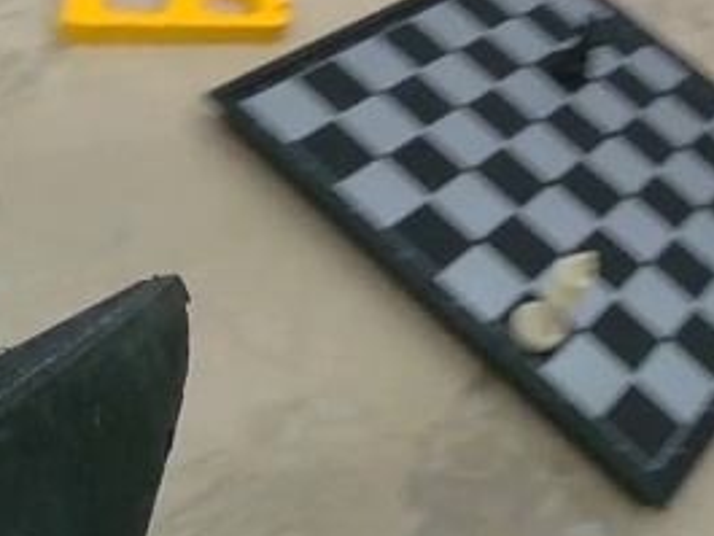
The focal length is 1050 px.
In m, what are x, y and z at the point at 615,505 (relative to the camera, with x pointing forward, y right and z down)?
(0.510, 0.125, 0.114)

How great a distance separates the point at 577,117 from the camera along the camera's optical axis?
643 mm

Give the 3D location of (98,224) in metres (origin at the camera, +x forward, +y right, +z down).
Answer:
(0.534, -0.121, -0.022)

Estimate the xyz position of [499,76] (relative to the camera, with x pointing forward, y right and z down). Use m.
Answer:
(0.645, 0.088, -0.119)

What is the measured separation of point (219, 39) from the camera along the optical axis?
625mm

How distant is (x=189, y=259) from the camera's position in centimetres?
53.4

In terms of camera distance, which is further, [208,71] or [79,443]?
[208,71]

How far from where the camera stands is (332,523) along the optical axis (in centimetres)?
47.2

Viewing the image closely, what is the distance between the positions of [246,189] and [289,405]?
4.98 inches

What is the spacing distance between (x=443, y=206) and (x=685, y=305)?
14.6 cm

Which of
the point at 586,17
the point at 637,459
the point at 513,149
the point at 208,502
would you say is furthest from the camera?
the point at 586,17

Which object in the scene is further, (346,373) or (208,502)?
(346,373)

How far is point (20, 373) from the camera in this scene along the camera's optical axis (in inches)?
4.50

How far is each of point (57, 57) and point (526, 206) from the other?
26.6 cm

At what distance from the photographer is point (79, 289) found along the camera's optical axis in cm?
51.0

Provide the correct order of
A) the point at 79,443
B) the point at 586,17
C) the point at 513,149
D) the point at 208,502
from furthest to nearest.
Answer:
the point at 586,17
the point at 513,149
the point at 208,502
the point at 79,443

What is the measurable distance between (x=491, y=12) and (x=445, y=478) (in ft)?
1.08

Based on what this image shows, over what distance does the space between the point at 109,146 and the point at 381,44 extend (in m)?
0.17

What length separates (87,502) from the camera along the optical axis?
12.5cm

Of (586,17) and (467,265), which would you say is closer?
(467,265)

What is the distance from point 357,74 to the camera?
0.61 m

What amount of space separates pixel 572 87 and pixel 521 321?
8.02 inches

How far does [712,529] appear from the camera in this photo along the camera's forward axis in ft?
1.69
